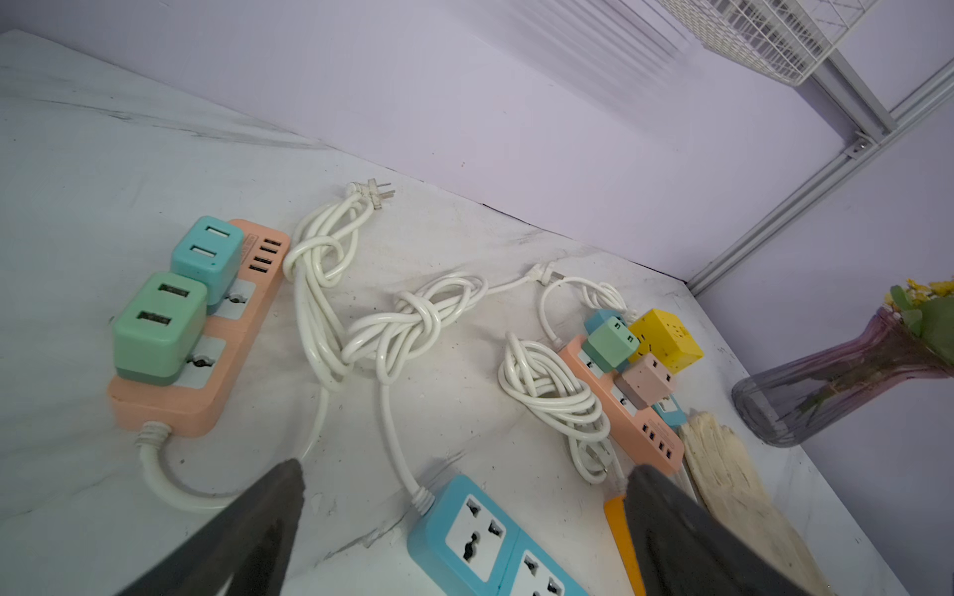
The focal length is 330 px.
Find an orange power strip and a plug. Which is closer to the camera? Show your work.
Orange power strip: pixel (187, 404), depth ≈ 18.9 cm
Plug: pixel (157, 328), depth ≈ 16.4 cm
Depths: 16.4 < 18.9
Closer to the camera: plug
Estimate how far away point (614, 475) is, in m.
0.34
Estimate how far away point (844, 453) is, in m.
0.55
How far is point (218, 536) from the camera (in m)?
0.07
